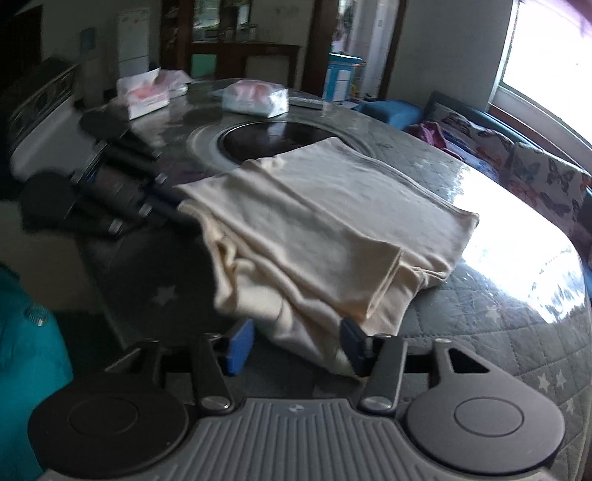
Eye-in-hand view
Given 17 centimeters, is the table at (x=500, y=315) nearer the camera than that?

No.

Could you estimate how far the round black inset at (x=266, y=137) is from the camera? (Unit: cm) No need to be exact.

46 centimeters, roughly.

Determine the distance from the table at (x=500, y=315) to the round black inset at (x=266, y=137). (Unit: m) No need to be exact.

Roughly 0.45 meters in a straight line.

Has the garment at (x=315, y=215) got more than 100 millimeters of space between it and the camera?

Yes.

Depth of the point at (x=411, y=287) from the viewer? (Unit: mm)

Close to 221 millimeters.

